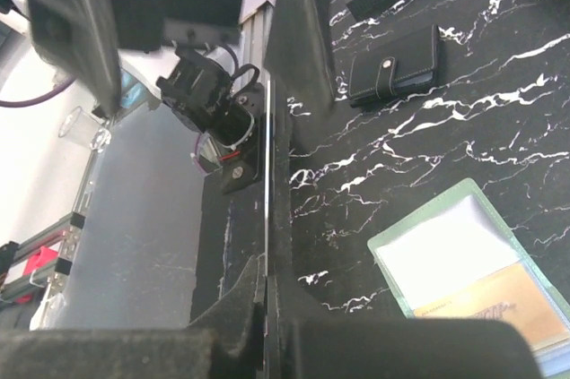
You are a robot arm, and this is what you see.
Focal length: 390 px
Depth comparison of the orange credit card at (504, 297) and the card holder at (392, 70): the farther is the card holder.
